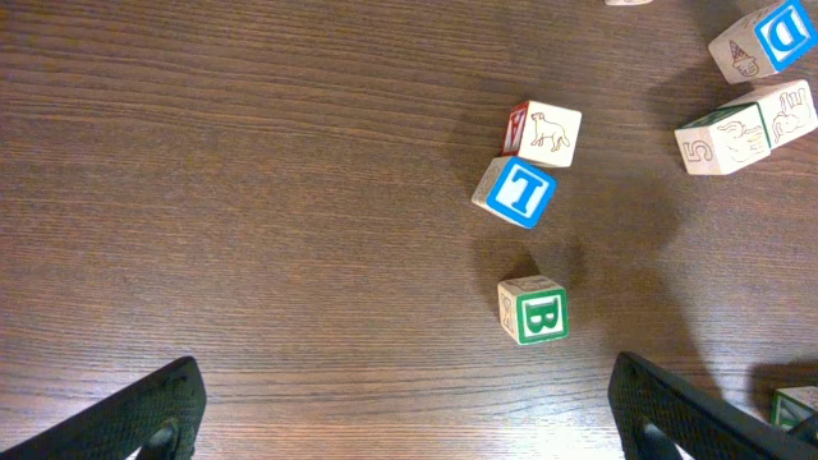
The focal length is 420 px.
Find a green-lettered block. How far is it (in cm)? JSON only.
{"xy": [532, 298], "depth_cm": 23.2}
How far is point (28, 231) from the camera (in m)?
0.227
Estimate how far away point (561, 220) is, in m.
0.260
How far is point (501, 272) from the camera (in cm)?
26.0
